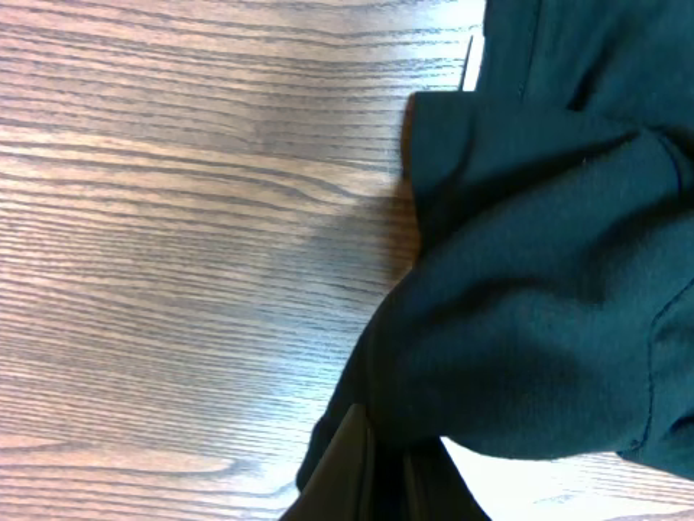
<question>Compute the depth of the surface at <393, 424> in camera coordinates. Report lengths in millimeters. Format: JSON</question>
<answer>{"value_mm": 81}</answer>
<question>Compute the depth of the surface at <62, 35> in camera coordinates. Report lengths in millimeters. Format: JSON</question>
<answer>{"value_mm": 201}</answer>
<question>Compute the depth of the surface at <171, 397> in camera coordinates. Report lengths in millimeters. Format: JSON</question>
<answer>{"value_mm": 248}</answer>
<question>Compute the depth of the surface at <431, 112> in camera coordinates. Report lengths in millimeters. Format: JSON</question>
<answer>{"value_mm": 191}</answer>
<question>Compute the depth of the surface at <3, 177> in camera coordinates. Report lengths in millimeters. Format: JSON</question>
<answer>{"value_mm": 222}</answer>
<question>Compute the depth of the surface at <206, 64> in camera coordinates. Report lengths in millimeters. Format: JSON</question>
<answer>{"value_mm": 198}</answer>
